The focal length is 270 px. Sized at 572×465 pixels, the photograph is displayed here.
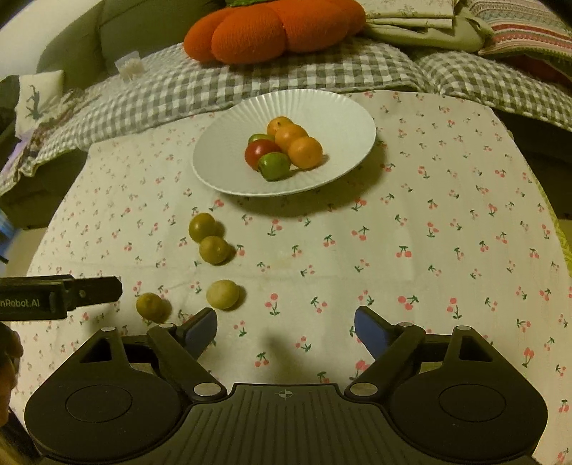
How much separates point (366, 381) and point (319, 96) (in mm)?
353

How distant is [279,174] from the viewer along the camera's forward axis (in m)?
0.26

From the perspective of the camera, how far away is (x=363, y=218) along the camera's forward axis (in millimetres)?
245

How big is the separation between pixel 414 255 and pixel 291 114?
24.4 centimetres

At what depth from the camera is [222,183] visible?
254 millimetres

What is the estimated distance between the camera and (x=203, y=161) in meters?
0.28

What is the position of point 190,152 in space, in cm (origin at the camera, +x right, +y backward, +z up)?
(-13.8, -34.7, 13.6)

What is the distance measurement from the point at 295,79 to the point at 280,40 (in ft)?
0.24

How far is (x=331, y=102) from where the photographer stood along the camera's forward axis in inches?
12.15

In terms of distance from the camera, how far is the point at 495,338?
160mm

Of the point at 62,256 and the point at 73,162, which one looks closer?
the point at 62,256

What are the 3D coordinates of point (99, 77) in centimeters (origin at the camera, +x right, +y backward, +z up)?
(-81.6, -76.8, 74.3)

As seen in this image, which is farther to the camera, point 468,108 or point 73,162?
point 73,162

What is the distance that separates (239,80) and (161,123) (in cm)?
16.9

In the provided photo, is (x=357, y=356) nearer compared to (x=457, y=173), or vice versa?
(x=357, y=356)

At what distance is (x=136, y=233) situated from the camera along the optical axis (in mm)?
296

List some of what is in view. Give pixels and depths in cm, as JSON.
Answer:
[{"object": "plate", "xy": [232, 172], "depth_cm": 28.2}]

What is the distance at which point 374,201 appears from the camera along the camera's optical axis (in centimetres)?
25.4
